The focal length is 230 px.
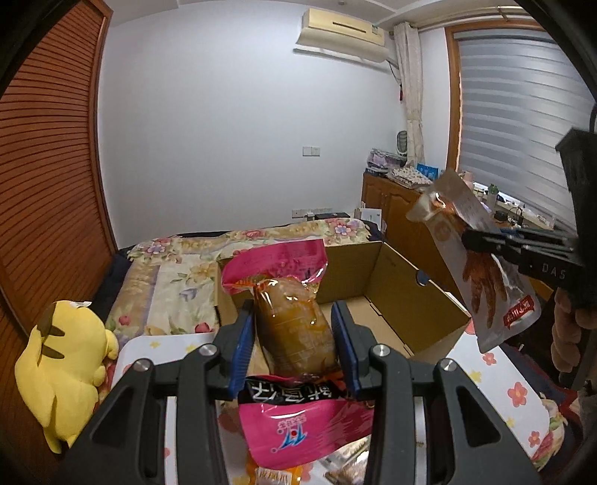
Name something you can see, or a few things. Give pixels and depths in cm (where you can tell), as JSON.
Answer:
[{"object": "silver pouch", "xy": [481, 275], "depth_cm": 15.8}, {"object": "yellow plush toy", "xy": [63, 358]}, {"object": "flower-print cloth", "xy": [518, 396]}, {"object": "pink-wrapped brown snack pack", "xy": [293, 328], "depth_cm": 9.8}, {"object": "open cardboard box", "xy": [410, 298], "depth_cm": 34.9}]

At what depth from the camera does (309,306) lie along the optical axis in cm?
10.6

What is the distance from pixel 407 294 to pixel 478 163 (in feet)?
5.881

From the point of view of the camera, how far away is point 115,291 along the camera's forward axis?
68.4 cm

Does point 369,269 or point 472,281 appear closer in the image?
point 472,281

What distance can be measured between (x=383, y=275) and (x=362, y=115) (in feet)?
6.864

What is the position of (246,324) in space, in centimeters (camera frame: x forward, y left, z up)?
(9.5, 2.2, -3.3)

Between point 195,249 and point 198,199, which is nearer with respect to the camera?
point 195,249

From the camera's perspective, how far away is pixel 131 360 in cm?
27.1

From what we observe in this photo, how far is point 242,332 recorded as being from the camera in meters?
0.088

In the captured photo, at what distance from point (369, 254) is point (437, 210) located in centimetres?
24.1

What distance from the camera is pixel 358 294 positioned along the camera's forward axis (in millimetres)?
459

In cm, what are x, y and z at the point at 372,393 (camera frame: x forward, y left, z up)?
(6.4, -2.6, -5.0)

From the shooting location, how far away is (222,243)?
1.222 meters

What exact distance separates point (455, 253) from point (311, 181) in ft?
6.706

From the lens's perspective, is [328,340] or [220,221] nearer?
[328,340]

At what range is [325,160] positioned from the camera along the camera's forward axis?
2063 mm

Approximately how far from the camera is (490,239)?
0.141m
